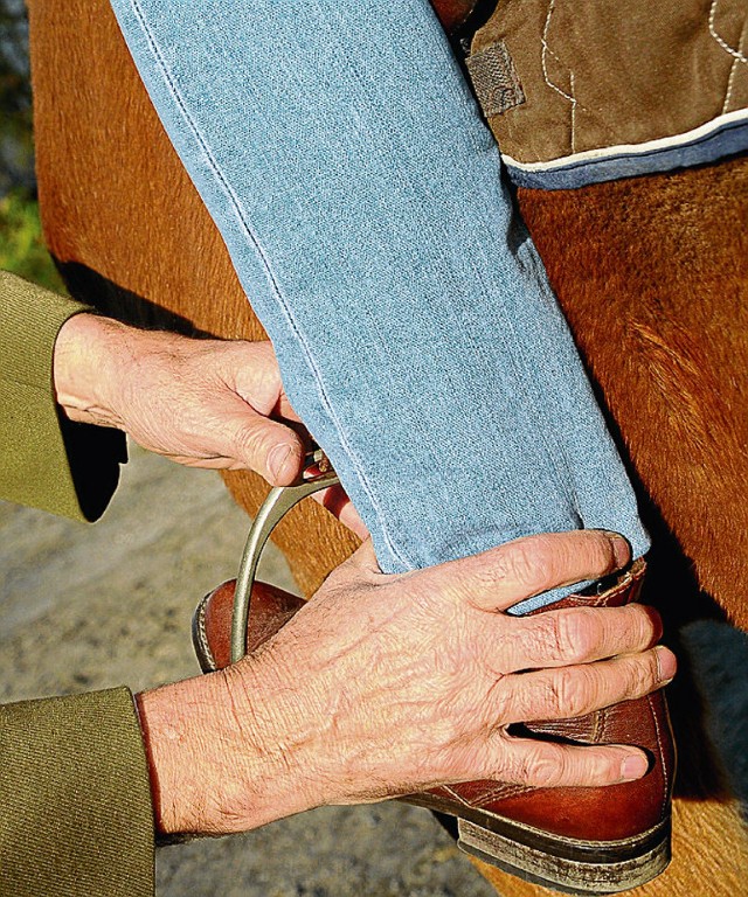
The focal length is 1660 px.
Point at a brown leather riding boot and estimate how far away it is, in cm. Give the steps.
Position in the image: (530, 814)
Edge pixels: (200, 607), (666, 842)
Size in pixels = sqrt((666 - 200)^2 + (842 - 607)^2) = 522 px
Actual size ≈ 23.1 cm
Depth = focal length * actual size / size in pixels = 1660 * 23.1 / 522 = 73.5 cm
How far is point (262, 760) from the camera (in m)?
0.713
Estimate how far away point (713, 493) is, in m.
0.702
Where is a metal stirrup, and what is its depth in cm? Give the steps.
Position in the image: (257, 544)
Edge pixels: (231, 661), (316, 453)
Size in pixels = sqrt((316 - 231)^2 + (661 - 453)^2) = 225 px
Actual size ≈ 10.2 cm
Depth = focal length * actual size / size in pixels = 1660 * 10.2 / 225 = 75.3 cm
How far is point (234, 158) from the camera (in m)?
0.676
